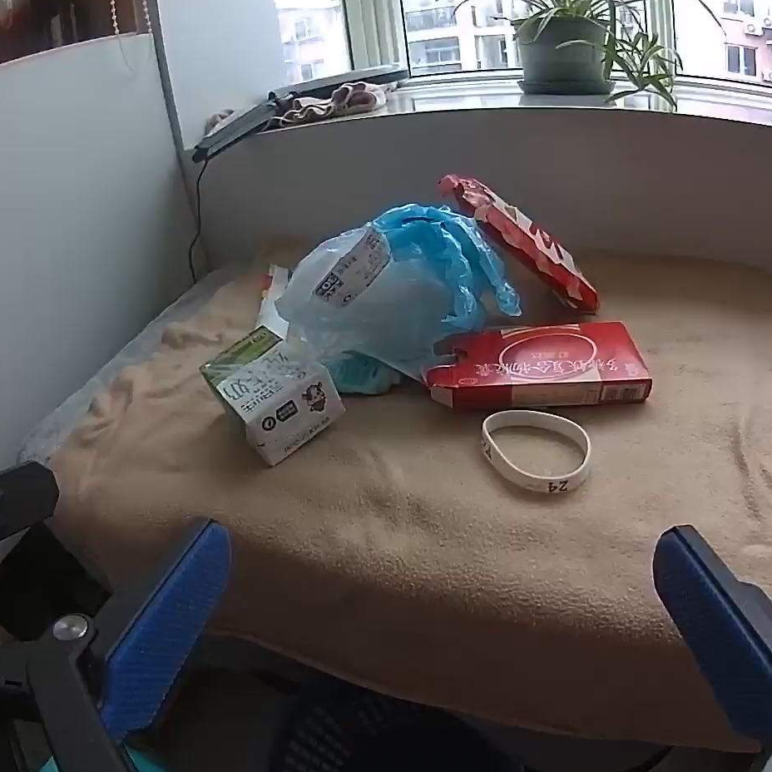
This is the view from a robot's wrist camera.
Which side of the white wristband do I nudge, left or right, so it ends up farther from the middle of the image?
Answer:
left
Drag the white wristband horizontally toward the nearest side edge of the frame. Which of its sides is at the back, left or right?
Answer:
left
